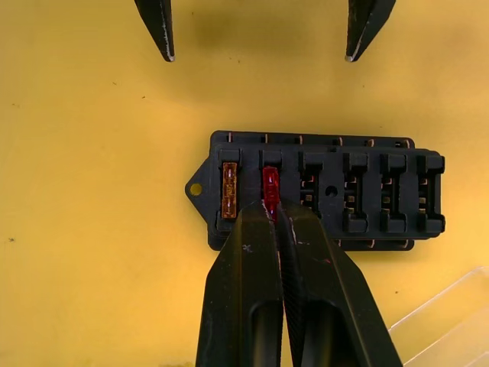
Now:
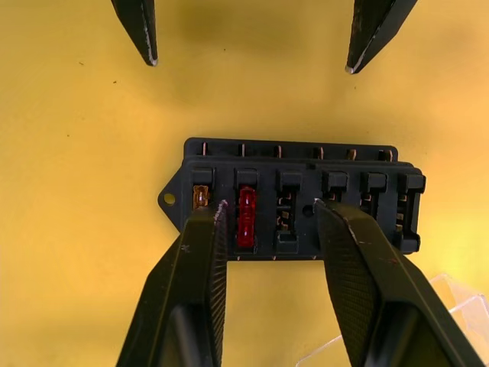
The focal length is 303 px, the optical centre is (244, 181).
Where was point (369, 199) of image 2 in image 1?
[390, 182]
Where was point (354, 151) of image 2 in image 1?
[371, 140]
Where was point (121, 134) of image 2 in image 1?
[148, 133]
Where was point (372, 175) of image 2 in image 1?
[391, 155]
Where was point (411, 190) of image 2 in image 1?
[431, 171]
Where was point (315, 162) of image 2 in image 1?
[336, 147]
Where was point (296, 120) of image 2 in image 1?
[311, 116]
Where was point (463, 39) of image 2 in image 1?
[462, 37]
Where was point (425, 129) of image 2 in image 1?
[437, 121]
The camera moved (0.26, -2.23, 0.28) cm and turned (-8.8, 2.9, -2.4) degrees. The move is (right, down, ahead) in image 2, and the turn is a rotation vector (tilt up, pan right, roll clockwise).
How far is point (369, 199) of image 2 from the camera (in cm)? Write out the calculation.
Match in image 1: (390, 182)
Lens distortion: small
With the camera's turn undone = (390, 182) rotated by (8.8, -2.9, 2.4) degrees = (374, 141)
Disparity in y = 141 - 199 = -58 px
Pixels from centre = 141 - 181 = -40 px
Depth = (focal length * move down - pixels from centre * move ahead) / disparity = (303 * (-2.23) - (-40) * 0.28) / (-58) = (-675.69 - (-11.2)) / (-58) = -664.49 / (-58) = 11.5 cm
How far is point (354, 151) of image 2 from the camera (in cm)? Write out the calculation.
Match in image 1: (371, 140)
Lens distortion: small
With the camera's turn undone = (371, 140) rotated by (8.8, -2.9, 2.4) degrees = (360, 98)
Disparity in y = 98 - 151 = -53 px
Pixels from centre = 98 - 181 = -83 px
Depth = (focal length * move down - pixels from centre * move ahead) / disparity = (303 * (-2.23) - (-83) * 0.28) / (-53) = (-675.69 - (-23.24)) / (-53) = -652.45 / (-53) = 12.3 cm
